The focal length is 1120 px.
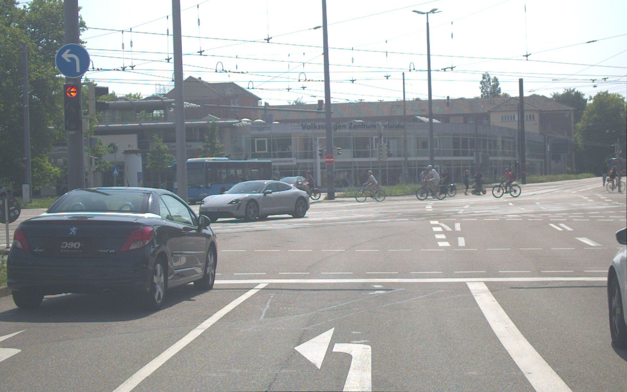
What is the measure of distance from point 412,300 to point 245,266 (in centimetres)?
596

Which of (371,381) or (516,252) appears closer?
(371,381)

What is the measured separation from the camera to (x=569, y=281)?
16242 millimetres

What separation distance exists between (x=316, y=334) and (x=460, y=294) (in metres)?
4.26

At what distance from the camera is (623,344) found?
9.68 metres

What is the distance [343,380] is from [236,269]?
10.4m

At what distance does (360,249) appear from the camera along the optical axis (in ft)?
78.5

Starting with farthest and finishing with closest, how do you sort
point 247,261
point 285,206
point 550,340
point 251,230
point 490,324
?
point 285,206 → point 251,230 → point 247,261 → point 490,324 → point 550,340

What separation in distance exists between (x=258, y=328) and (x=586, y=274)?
7.92 meters

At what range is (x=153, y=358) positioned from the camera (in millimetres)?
9285

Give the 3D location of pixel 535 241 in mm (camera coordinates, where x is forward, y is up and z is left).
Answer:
(26275, -1159, -5268)

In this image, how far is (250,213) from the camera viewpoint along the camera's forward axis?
125 feet

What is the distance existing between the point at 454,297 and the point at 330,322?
300cm

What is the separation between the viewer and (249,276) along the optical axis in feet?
57.3

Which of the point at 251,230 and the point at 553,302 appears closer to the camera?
the point at 553,302

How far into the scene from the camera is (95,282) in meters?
12.1

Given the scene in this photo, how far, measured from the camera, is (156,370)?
8.75 meters

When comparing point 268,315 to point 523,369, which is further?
point 268,315

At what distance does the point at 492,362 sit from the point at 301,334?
2247mm

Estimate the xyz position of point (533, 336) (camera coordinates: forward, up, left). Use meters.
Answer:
(10.72, -1.37, -2.13)

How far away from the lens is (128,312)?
12491 mm

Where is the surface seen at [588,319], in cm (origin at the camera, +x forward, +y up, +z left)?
(1200, -136, -297)

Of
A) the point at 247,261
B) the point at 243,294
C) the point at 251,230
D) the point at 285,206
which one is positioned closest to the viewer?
the point at 243,294
